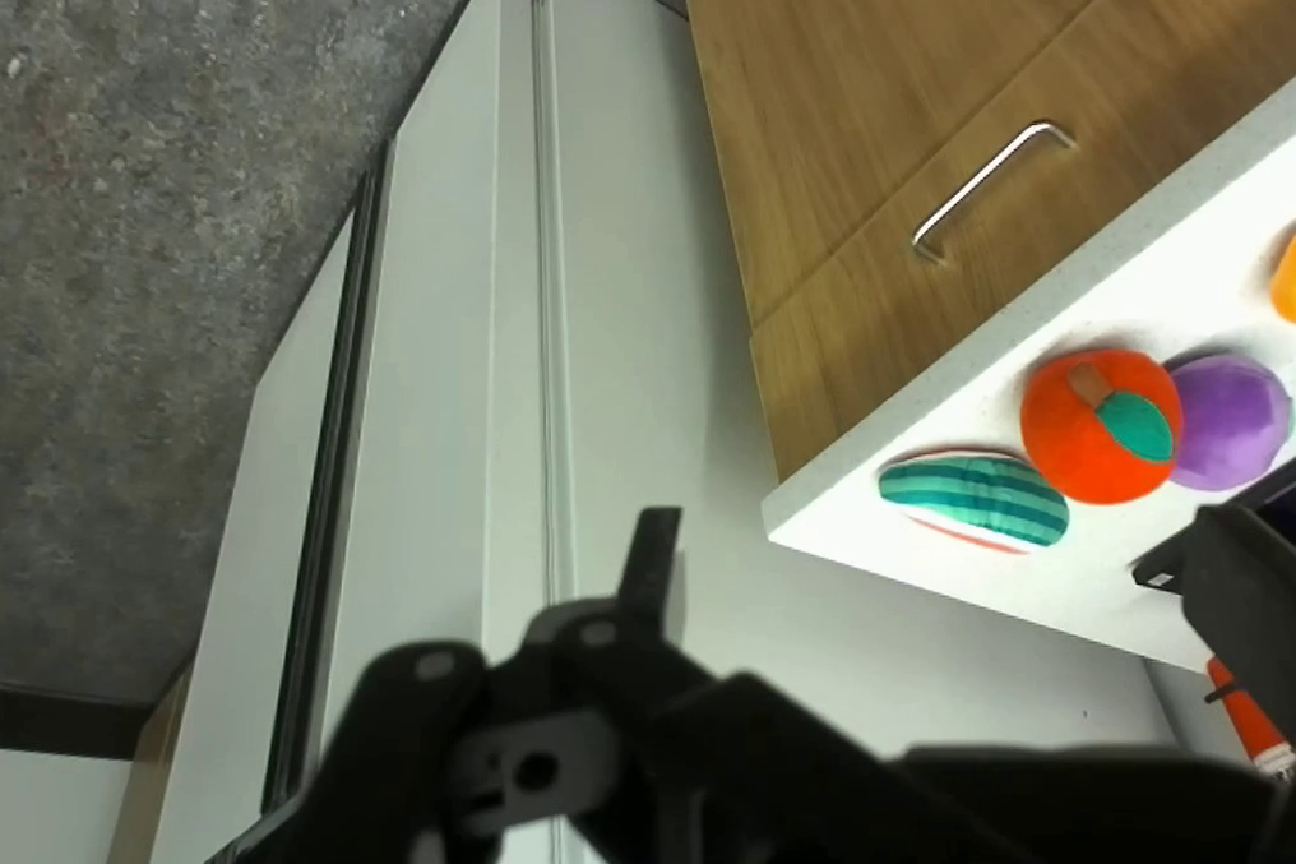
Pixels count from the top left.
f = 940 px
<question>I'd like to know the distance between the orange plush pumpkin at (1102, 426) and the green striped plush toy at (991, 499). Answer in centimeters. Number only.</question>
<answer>8.8</answer>
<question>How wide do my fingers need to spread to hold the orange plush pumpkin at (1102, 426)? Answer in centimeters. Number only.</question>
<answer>7.7</answer>
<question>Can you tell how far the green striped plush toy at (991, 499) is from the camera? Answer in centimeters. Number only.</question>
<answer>52.3</answer>
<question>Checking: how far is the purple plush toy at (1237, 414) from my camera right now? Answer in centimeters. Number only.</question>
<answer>48.0</answer>
